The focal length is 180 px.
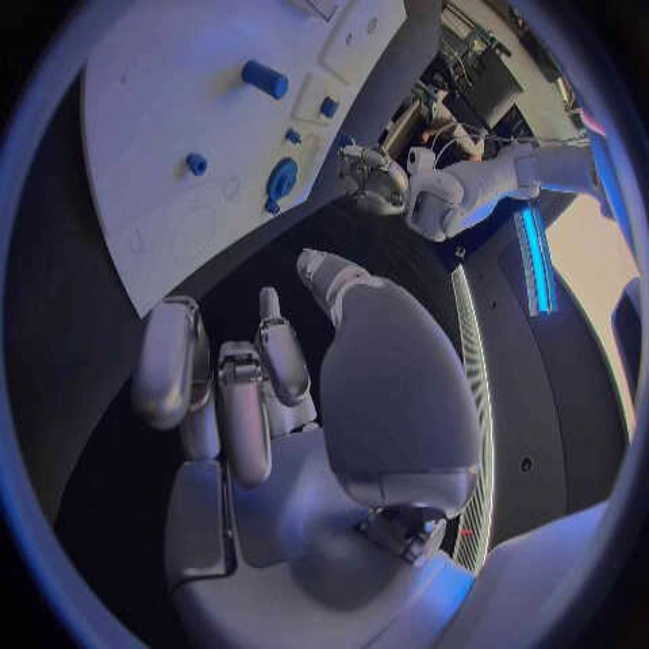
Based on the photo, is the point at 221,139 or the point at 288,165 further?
the point at 288,165

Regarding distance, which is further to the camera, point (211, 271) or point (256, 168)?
point (211, 271)

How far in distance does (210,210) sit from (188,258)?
0.058 m

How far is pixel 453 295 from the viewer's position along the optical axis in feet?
6.568

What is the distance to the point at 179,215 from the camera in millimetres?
139

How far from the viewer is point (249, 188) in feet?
0.714

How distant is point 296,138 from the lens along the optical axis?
19.7 centimetres

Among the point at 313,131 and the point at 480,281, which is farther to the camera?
the point at 480,281

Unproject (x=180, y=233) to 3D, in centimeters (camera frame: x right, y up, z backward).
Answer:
(-15.1, 8.0, -15.5)

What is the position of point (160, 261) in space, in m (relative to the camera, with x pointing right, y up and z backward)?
(-0.173, 0.055, -0.148)

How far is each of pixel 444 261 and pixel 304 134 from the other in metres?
2.773

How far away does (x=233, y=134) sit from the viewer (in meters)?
0.130

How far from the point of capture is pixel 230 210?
0.212m

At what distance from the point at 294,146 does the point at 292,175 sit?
0.126 ft

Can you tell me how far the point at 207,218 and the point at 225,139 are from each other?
81 mm

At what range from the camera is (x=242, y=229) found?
0.270 metres

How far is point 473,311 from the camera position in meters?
1.611
